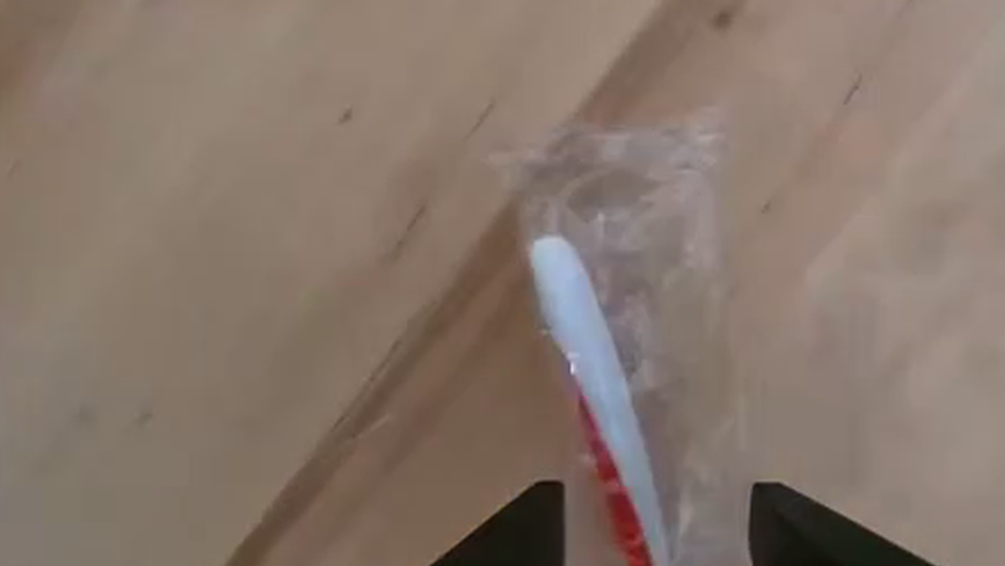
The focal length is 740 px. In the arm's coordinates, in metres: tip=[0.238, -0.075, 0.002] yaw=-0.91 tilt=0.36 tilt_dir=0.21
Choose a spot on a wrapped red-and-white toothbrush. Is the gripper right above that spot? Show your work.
Wrapped red-and-white toothbrush: pixel (601, 410)
Spot straight below the gripper: (650, 512)
Offset right in the picture ≈ -0.009 m
Offset up in the picture ≈ 0.017 m
Picture right, in the arm's axes = (cos(yaw), sin(yaw)) = (cos(-0.91), sin(-0.91)) = (0.614, -0.790)
Picture up, in the arm's axes = (-sin(yaw), cos(yaw)) = (0.790, 0.614)
Move = offset right × picture right + offset up × picture up = -0.009 × (0.614, -0.790) + 0.017 × (0.790, 0.614) = (0.008, 0.018) m
Goal = tip + move = (0.238, -0.075) + (0.008, 0.018) = (0.246, -0.057) m
Length of the move = √(0.008² + 0.018²) = 0.01970 m
Lined up (within 0.02 m)? 0.01970 < 0.02, so yes
